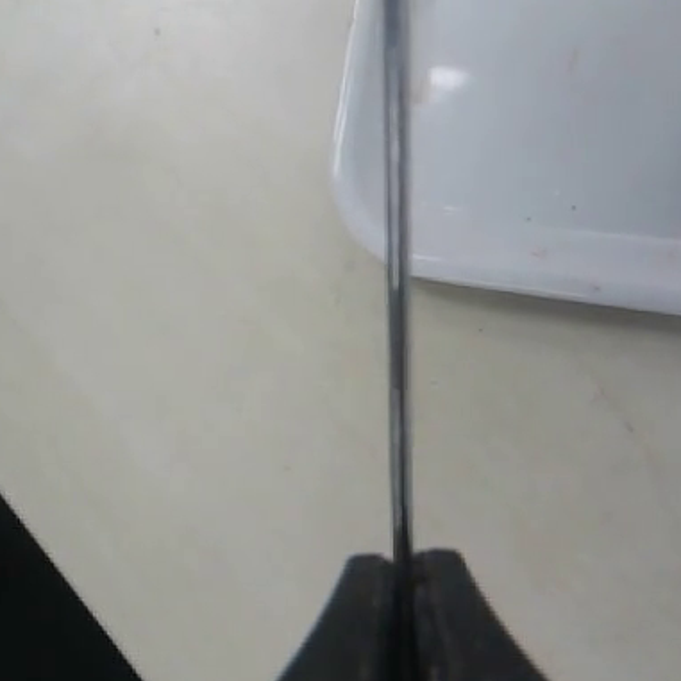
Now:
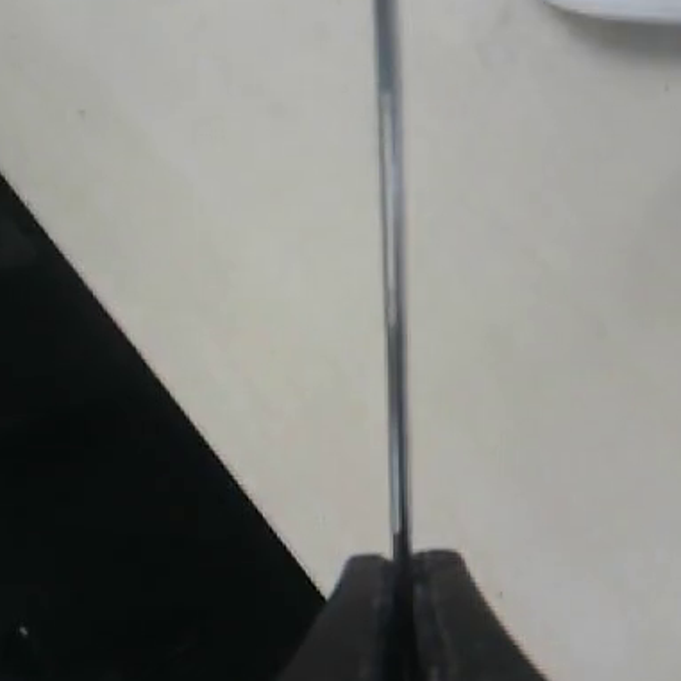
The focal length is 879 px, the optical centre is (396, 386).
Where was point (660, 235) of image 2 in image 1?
[480, 449]
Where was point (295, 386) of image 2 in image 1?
[178, 574]
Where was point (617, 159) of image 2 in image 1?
[444, 387]
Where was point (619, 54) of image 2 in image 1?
[441, 303]
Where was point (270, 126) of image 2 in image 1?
[156, 343]
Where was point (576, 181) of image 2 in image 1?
[412, 402]
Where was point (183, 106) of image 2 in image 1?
[77, 322]
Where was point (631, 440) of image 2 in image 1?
hidden
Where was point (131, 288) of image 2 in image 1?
[26, 482]
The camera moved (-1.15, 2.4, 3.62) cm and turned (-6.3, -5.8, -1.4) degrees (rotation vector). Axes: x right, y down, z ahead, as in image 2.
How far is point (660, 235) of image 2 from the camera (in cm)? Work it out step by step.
Same point in image 1: (480, 449)
Lens distortion: small
Without the rotation = (480, 449) rotated by (6.3, 5.8, 1.4) degrees = (570, 356)
Shift in y = 356 − 235 = 121 px
Pixels from centre = 356 − 386 = -30 px
Depth = (focal length × move down − pixels from centre × move ahead) ÷ shift = (879 × 2.4 − (-30) × 3.62) ÷ 121 = (2109.6 − (-108.6)) ÷ 121 = 2218.2 ÷ 121 = 18.3 cm
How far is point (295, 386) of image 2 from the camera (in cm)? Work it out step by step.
Same point in image 1: (178, 574)
Lens distortion: small
Without the rotation = (178, 574) rotated by (6.3, 5.8, 1.4) degrees = (270, 468)
Shift in y = 468 − 386 = 82 px
Pixels from centre = 468 − 386 = 82 px
Depth = (focal length × move down − pixels from centre × move ahead) ÷ shift = (879 × 2.4 − 82 × 3.62) ÷ 82 = (2109.6 − 296.84) ÷ 82 = 1812.76 ÷ 82 = 22.1 cm
